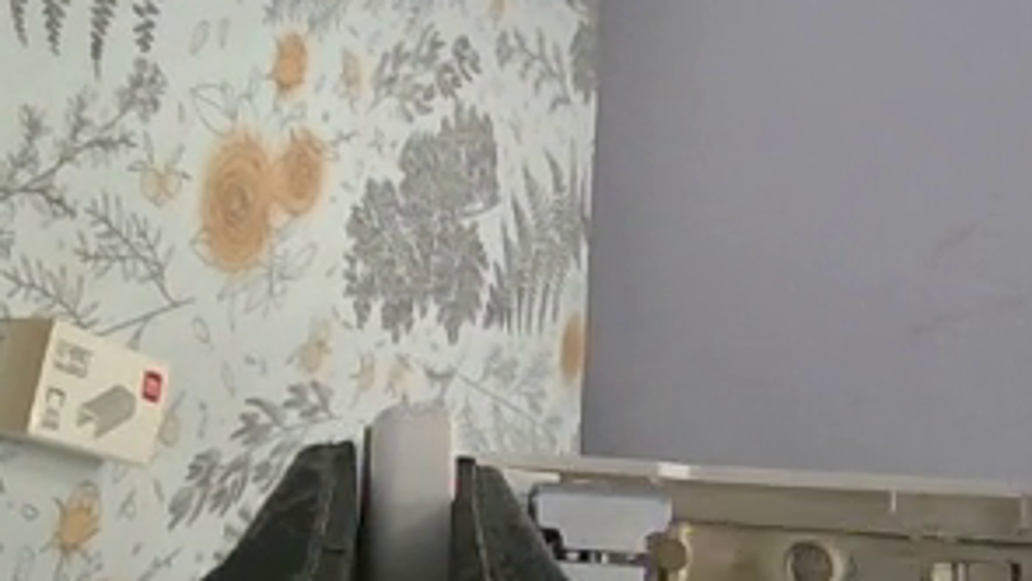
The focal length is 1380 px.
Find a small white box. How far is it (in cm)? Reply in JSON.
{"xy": [71, 390], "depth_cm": 35.5}
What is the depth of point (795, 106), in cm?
77.2
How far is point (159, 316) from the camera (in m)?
0.41
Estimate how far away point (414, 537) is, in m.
0.13
